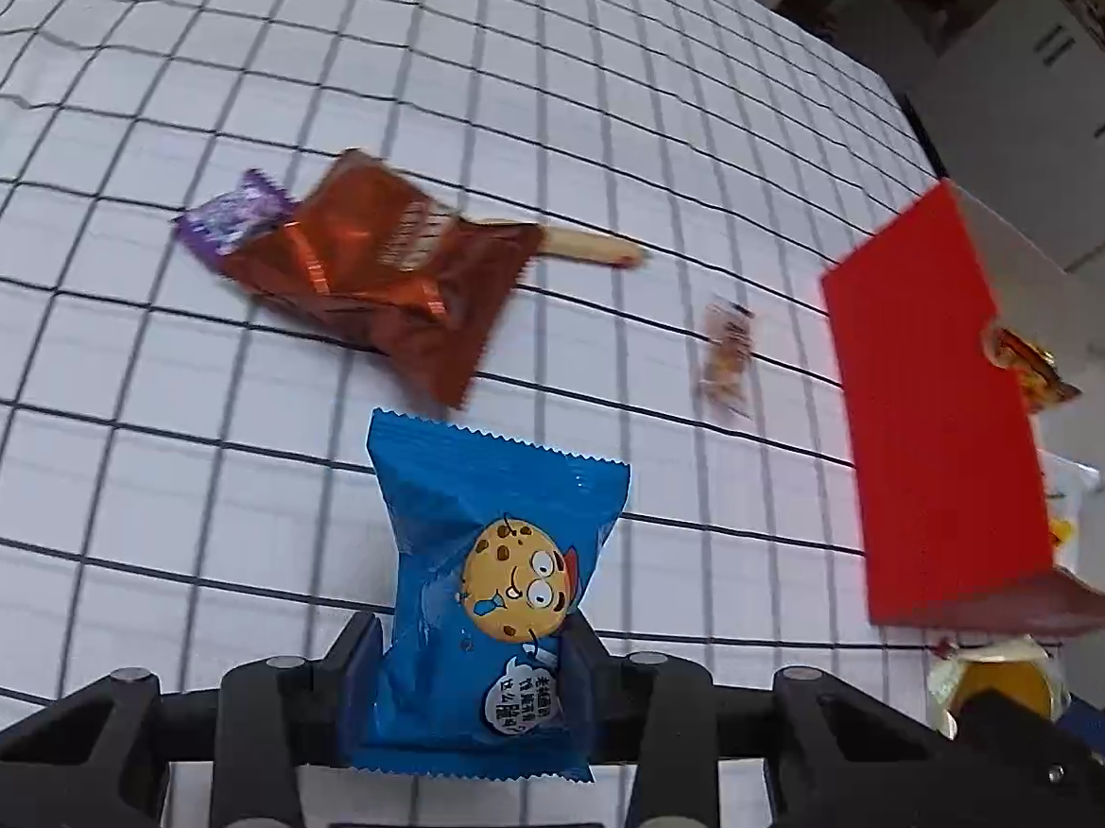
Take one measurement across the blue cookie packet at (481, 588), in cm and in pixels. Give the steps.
True size ≈ 6.9 cm
Edge pixels: (458, 775), (500, 438)
Size in pixels = √((500 − 458)² + (775 − 438)²) = 340 px
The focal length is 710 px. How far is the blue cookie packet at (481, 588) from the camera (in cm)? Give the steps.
Distance = focal length × true size / size in pixels = 710 × 6.9 / 340 = 14.4 cm
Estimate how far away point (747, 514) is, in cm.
28.4
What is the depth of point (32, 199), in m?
0.23
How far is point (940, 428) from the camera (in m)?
0.27
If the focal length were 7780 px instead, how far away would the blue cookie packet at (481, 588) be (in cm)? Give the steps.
Distance = focal length × true size / size in pixels = 7780 × 6.9 / 340 = 157.9 cm
